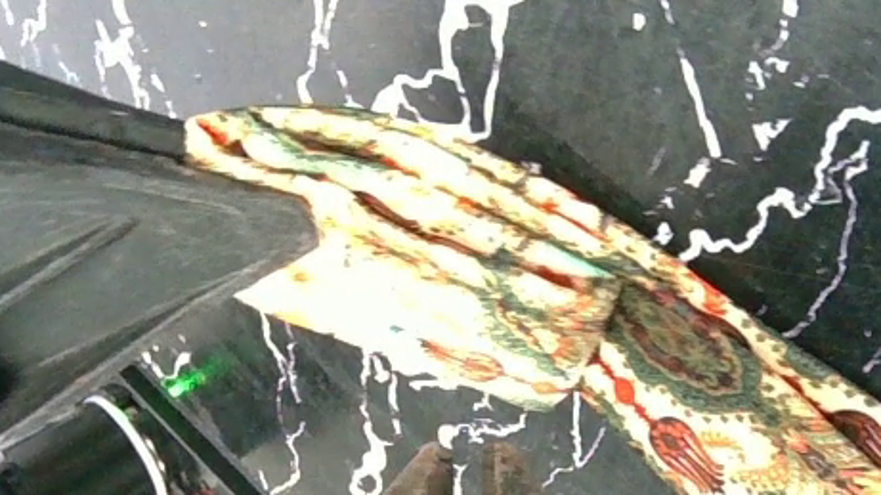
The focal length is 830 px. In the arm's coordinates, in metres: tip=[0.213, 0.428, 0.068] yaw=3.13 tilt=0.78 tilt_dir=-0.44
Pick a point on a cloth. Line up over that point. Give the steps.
Cloth: at (472, 276)
Where the gripper would land: (580, 380)
Offset right in the picture ≈ -0.018 m
Offset up in the picture ≈ 0.023 m
Picture right, in the arm's axes = (cos(yaw), sin(yaw)) = (cos(3.13), sin(3.13)) = (-1.000, 0.012)
Picture up, in the arm's axes = (-sin(yaw), cos(yaw)) = (-0.012, -1.000)
Move = offset right * picture right + offset up * picture up = -0.018 * (-1.000, 0.012) + 0.023 * (-0.012, -1.000) = (0.018, -0.023) m
New position = tip + move = (0.213, 0.428) + (0.018, -0.023) = (0.231, 0.405) m
Length of the move = sqrt(0.018^2 + (-0.023)^2) = 0.029 m
Lined up before the move (within 0.02 m)? 0.029 >= 0.02, so no
